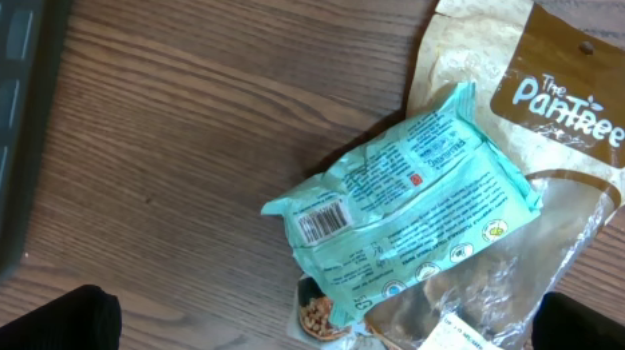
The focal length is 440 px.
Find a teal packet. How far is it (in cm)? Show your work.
Location: (422, 197)
Opposite edges: (304, 270), (498, 150)
Span in pixels = sqrt((498 - 304)^2 + (270 - 150)^2) = 228 px
Real span: about 11.3 cm
Distance = focal length * real span / span in pixels = 440 * 11.3 / 228 = 21.8 cm
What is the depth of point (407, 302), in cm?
23.0
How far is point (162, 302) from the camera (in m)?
0.287
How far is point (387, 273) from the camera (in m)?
0.220
